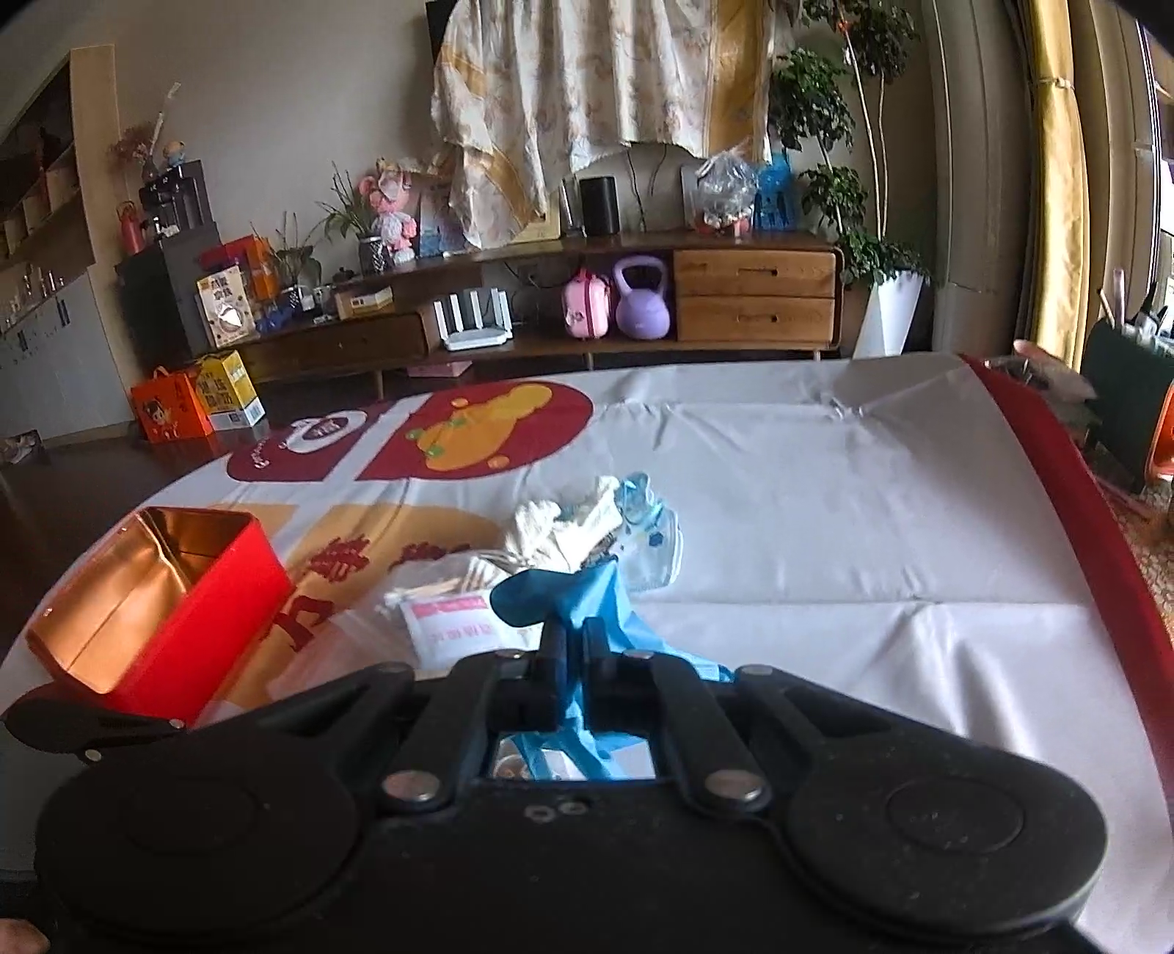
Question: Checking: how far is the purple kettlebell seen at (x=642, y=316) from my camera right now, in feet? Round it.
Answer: 5 ft

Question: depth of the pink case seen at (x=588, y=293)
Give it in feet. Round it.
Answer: 5 ft

